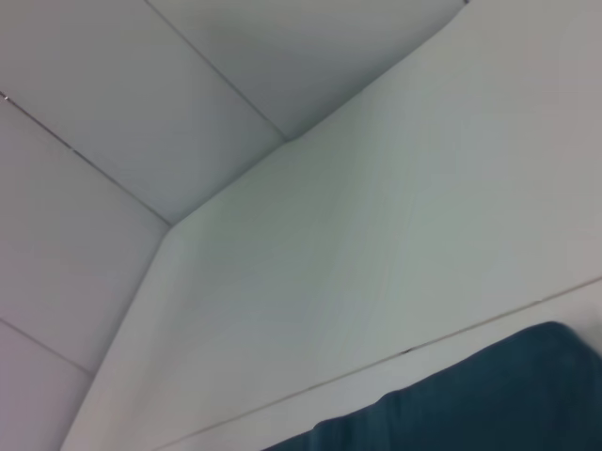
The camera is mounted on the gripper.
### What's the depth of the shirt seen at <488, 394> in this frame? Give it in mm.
394 millimetres

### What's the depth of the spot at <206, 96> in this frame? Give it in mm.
1021 millimetres

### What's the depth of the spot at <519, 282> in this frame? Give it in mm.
436 millimetres

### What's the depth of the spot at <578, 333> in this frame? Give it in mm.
373 millimetres

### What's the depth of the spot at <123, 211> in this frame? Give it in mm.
1221 millimetres

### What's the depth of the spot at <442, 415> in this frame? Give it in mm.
411 millimetres

